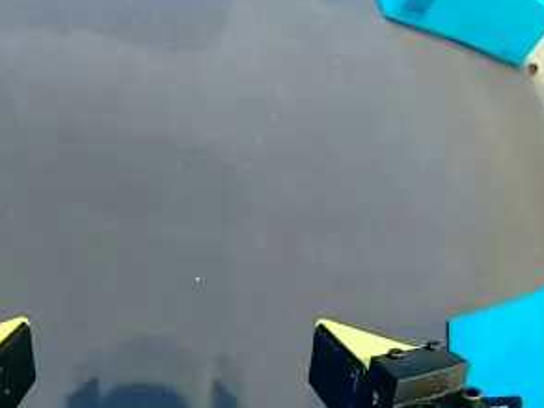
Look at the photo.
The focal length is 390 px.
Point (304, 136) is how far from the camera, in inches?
15.2 in

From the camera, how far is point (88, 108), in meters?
0.336 m

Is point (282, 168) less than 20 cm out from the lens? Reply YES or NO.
NO

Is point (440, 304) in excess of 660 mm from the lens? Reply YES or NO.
NO

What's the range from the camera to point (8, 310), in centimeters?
24.8 cm

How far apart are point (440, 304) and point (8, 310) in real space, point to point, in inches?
15.2 in

